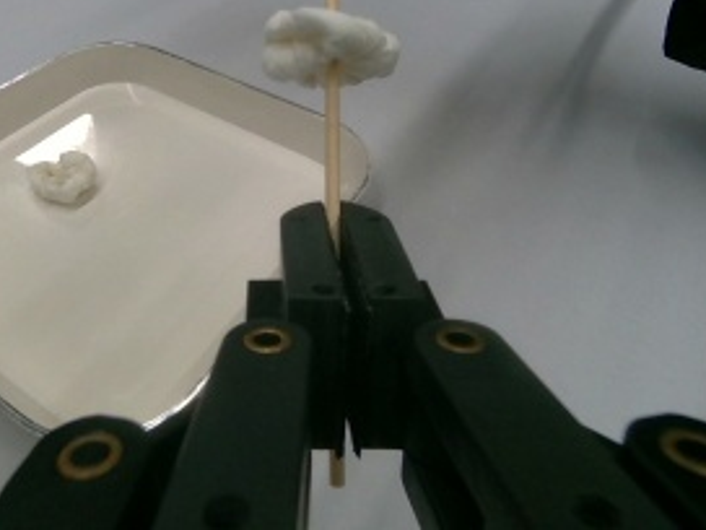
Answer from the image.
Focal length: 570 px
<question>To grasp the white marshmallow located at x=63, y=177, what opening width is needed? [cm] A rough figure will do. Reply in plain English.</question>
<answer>A grasp on the white marshmallow located at x=63, y=177 requires a jaw opening of about 2 cm.</answer>
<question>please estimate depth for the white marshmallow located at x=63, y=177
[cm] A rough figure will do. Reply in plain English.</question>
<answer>From the lens, the white marshmallow located at x=63, y=177 is about 20 cm away.</answer>
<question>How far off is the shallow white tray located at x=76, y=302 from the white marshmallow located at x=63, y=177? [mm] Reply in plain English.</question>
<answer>The distance from the white marshmallow located at x=63, y=177 to the shallow white tray located at x=76, y=302 is 50 mm.</answer>
